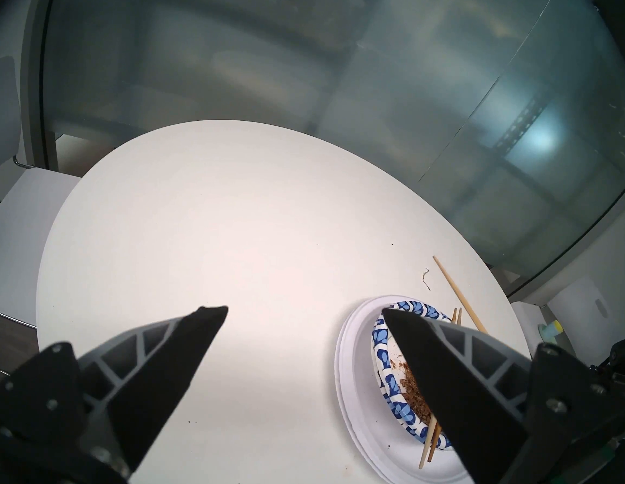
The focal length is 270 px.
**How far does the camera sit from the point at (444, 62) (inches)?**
The camera sees the point at (444, 62) at a depth of 28.2 in.

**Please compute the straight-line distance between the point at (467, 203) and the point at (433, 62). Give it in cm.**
The 3D distance between the point at (467, 203) and the point at (433, 62) comes to 64.3 cm.

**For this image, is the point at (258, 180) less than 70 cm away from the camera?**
Yes

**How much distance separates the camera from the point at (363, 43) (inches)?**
The point at (363, 43) appears at a camera distance of 26.9 in.

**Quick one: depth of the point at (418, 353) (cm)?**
The point at (418, 353) lies at roughly 8.7 cm from the camera.

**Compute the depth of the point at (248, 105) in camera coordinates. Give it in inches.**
The point at (248, 105) lies at roughly 31.3 in from the camera.

